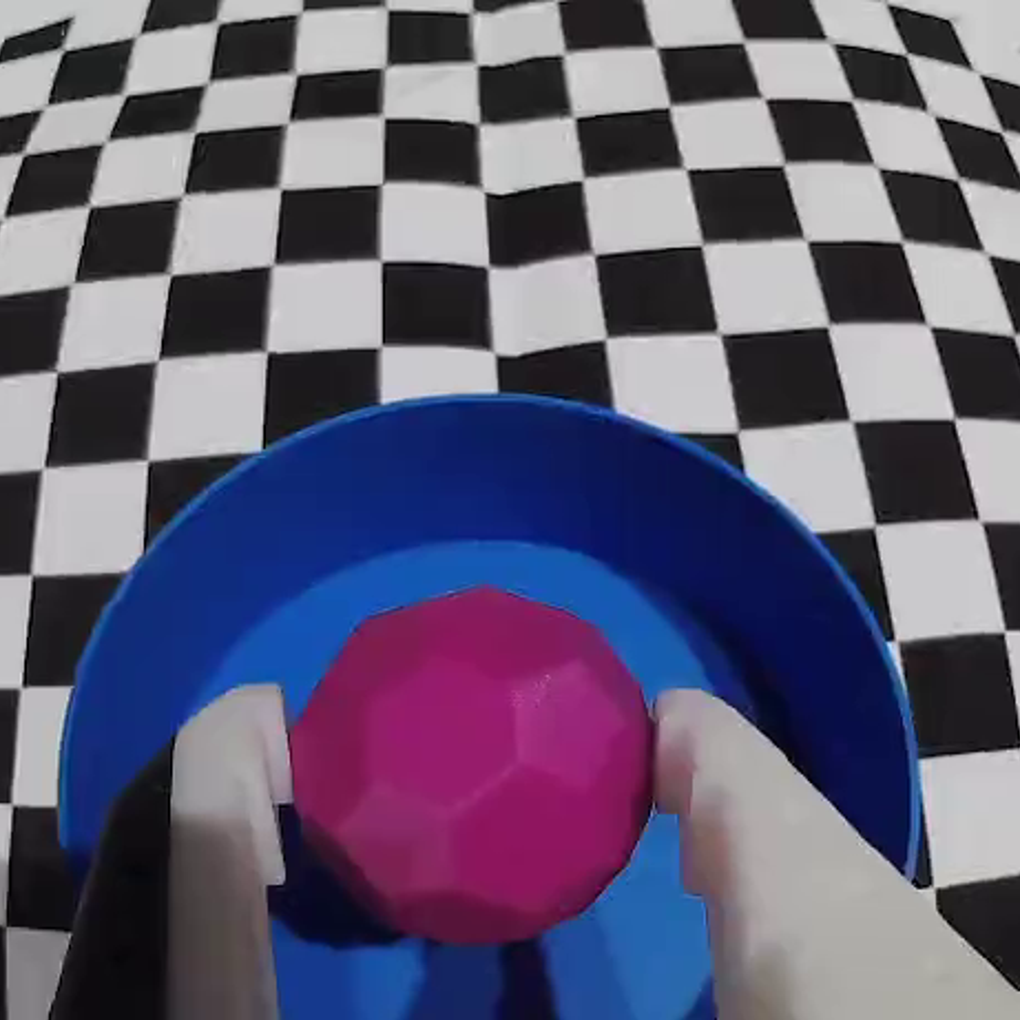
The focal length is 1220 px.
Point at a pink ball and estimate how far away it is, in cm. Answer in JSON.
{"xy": [472, 764], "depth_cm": 11.5}
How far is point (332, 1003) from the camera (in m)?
0.157
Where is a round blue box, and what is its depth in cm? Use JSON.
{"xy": [410, 476], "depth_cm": 16.9}
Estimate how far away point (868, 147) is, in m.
0.235
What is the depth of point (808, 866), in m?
0.087
